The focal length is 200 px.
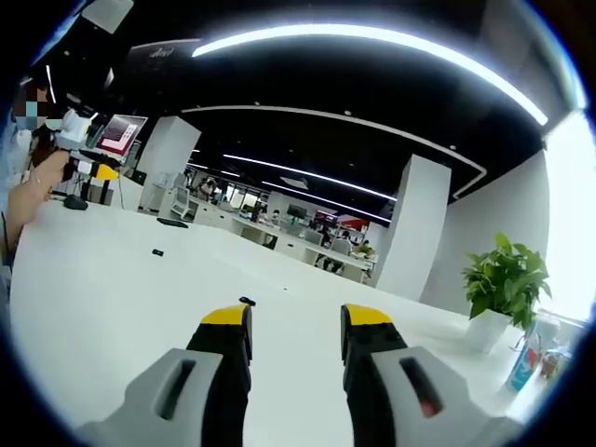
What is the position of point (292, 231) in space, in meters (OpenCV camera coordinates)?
(-0.084, 0.176, 3.787)

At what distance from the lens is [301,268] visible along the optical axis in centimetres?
85.7

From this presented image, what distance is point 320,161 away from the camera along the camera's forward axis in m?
3.82

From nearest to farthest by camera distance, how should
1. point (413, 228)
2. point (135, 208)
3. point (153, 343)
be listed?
1. point (153, 343)
2. point (135, 208)
3. point (413, 228)

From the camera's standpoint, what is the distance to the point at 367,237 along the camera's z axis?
414.0 centimetres

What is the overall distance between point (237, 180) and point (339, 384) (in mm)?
4341

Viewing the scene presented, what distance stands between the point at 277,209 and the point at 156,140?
3.24 metres

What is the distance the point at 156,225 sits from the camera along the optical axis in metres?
0.59

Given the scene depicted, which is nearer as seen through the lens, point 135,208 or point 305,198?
point 135,208

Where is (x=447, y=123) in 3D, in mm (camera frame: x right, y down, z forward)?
(1683, -1109, 1509)

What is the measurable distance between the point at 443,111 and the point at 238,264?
2.32 meters

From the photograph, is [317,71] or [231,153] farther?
[231,153]

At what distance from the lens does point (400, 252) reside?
2.16m

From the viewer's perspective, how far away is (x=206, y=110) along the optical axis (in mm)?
3045

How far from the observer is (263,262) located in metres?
0.74

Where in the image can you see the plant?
(503, 275)

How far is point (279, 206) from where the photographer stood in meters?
4.17

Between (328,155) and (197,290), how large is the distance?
11.684 ft
